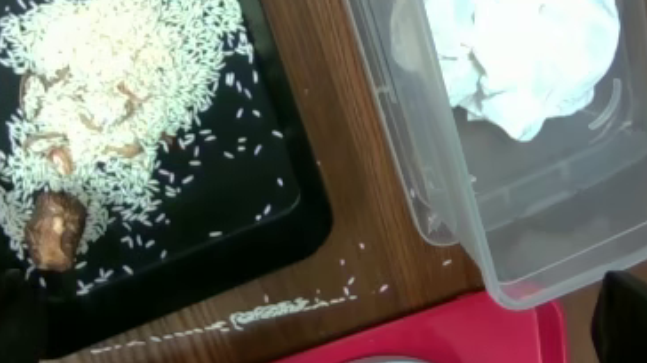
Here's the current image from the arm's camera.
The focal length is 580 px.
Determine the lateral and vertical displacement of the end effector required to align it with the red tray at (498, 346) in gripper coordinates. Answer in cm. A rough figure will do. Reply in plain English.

The sideways and vertical offset from the gripper's axis to the red tray at (498, 346) is 13 cm right and 28 cm down.

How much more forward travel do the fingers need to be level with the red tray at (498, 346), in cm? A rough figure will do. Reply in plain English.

Along where the gripper points, the separation between its tips and the red tray at (498, 346) is 23 cm.

